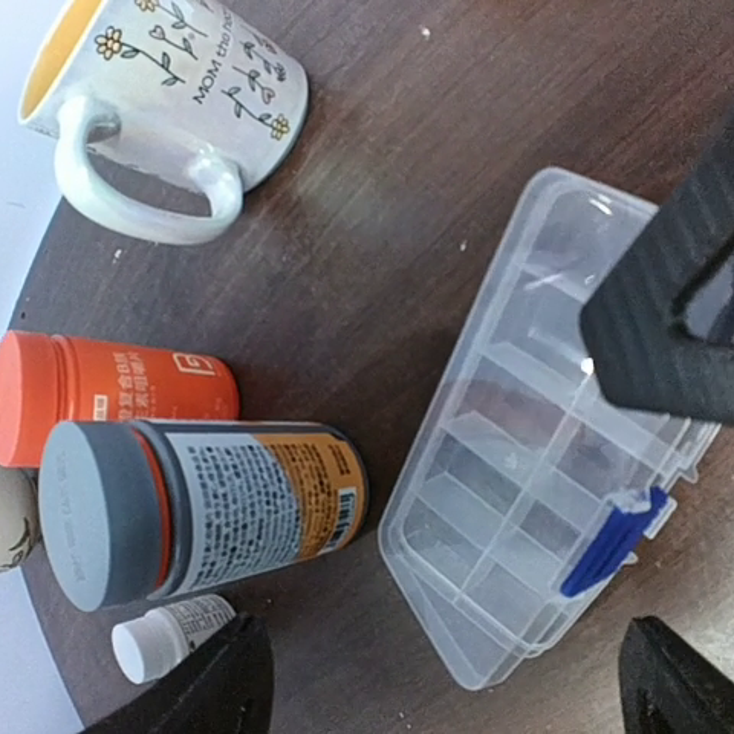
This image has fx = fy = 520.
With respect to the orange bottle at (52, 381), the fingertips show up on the right side of the frame.
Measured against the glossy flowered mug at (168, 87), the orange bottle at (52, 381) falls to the left in the image.
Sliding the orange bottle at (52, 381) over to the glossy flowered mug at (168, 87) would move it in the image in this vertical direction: up.
